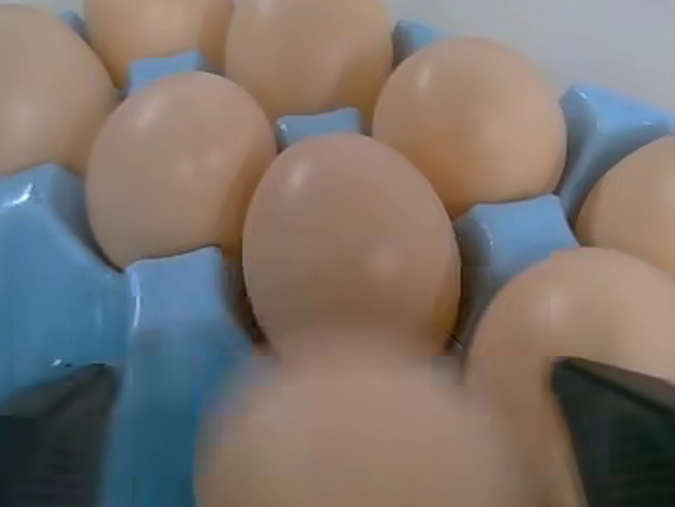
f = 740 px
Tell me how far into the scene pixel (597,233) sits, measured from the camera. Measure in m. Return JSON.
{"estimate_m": 0.141}
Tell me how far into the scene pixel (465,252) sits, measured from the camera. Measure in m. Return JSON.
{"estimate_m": 0.141}
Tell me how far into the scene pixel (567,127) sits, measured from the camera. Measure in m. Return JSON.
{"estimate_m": 0.160}
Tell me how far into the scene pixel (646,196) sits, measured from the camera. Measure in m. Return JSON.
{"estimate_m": 0.137}
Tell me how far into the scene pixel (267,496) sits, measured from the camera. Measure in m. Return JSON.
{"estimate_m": 0.078}
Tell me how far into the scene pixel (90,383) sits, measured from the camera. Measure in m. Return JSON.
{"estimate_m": 0.089}
